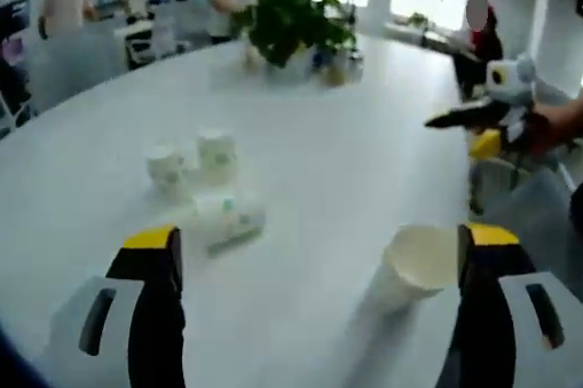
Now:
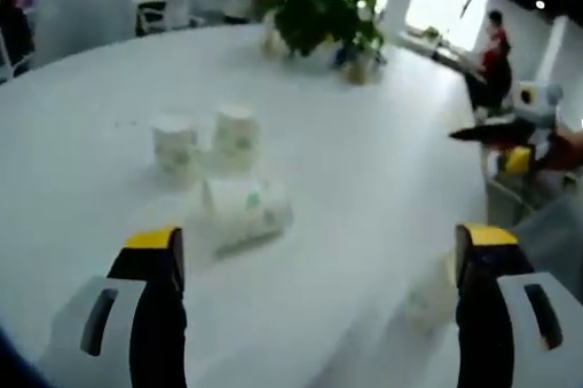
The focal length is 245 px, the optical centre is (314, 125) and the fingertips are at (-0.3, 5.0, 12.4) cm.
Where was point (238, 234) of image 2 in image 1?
[219, 236]
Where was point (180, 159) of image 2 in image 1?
[171, 179]
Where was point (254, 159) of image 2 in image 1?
[233, 172]
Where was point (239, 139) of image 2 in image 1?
[218, 155]
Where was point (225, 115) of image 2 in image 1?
[203, 137]
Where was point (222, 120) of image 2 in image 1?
[202, 142]
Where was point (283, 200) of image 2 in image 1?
[256, 205]
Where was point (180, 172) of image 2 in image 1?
[172, 190]
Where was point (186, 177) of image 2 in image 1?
[177, 194]
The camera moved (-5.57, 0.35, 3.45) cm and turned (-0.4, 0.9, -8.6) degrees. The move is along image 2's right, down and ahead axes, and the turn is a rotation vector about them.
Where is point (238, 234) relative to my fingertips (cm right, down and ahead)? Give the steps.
In image 1: (219, 236)
Lens distortion: too large to triangulate
Estimated depth ≈ 20.3 cm
Right of the camera ≈ -7.0 cm
Down from the camera ≈ 10.0 cm
Offset = (right, down, depth) - fingertips = (-7.0, 10.0, 20.3) - (-0.3, 5.0, 12.4) = (-6.7, 5.0, 7.9) cm
If I closed now, would that point be between the fingertips? no
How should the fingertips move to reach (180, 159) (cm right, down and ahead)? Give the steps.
In image 1: (171, 179)
Lens distortion: too large to triangulate
Estimated depth ≈ 24.9 cm
Right of the camera ≈ -15.5 cm
Down from the camera ≈ 3.9 cm
Offset = (right, down, depth) - fingertips = (-15.5, 3.9, 24.9) - (-0.3, 5.0, 12.4) = (-15.2, -1.1, 12.5) cm
If I closed now, would that point be between the fingertips? no
